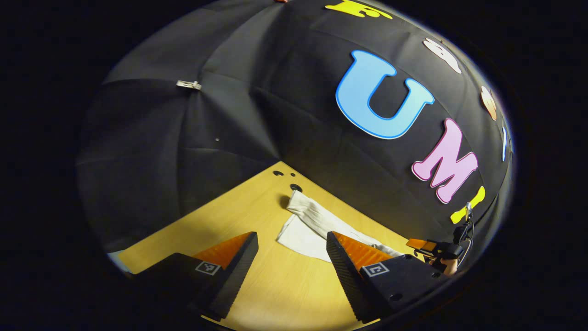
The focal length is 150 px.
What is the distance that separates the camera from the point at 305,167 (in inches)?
25.94

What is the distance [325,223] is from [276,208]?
0.178 meters

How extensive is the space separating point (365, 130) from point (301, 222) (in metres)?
0.403

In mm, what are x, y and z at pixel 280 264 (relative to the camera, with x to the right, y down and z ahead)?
(-29, 236, 252)

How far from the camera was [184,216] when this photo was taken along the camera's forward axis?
9.27 inches

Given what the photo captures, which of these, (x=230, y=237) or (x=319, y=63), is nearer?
(x=230, y=237)

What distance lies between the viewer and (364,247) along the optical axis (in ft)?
0.333

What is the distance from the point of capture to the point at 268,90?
0.520 m

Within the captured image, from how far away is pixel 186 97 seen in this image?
391 mm

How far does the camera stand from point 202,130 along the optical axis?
52.2 cm

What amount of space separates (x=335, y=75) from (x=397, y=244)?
0.905m

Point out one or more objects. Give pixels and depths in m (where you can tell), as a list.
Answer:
- pale clip (189, 85): 0.359 m
- table (285, 285)
- trousers (312, 225): 0.416 m

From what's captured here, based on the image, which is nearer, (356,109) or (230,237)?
(230,237)

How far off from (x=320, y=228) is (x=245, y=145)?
1.668ft

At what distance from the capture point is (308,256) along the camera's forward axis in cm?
30.1

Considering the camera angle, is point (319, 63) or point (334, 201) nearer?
point (319, 63)

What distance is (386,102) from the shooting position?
1.267ft

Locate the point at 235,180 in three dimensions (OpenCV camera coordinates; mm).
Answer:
(-316, 80, 744)
